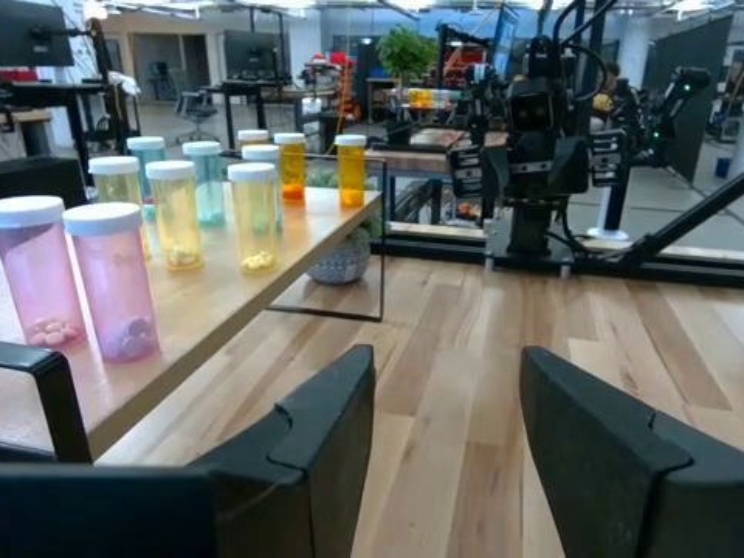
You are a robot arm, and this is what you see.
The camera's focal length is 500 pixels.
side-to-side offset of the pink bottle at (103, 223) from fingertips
Left: 4.9 inches
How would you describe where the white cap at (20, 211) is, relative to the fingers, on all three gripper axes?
Left: 6.2 inches, then up: 0.7 inches, then forward: 3.5 inches
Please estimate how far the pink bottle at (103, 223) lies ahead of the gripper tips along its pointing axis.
3.3 inches
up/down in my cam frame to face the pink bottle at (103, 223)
Up
